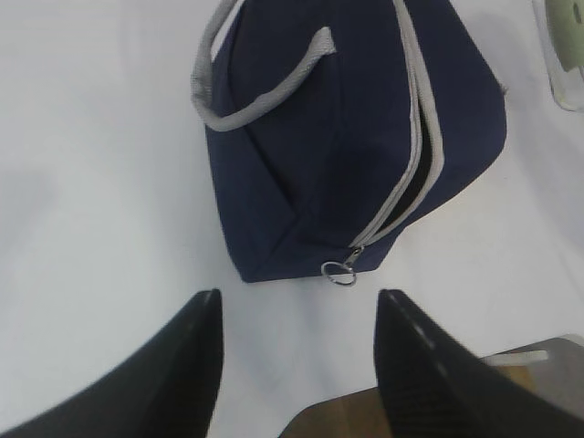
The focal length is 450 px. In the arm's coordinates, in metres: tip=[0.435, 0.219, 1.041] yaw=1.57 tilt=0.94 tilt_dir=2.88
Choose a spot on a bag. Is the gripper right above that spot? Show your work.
Bag: at (371, 116)
Spot straight below the gripper: (173, 415)
Error right in the image ≈ 0.048 m
Error up in the image ≈ 0.112 m
Image right, in the arm's axes = (cos(yaw), sin(yaw)) = (cos(1.57), sin(1.57)) = (0.001, 1.000)
Image up, in the arm's axes = (-sin(yaw), cos(yaw)) = (-1.000, 0.001)
Move = error right · image right + error up · image up = 0.048 · (0.001, 1.000) + 0.112 · (-1.000, 0.001) = (-0.112, 0.048) m
Target = tip + move = (0.435, 0.219) + (-0.112, 0.048) = (0.323, 0.267) m
Length of the move = √((-0.112)² + 0.048²) = 0.122 m
Lined up (within 0.02 m)? 0.122 ≥ 0.02, so no
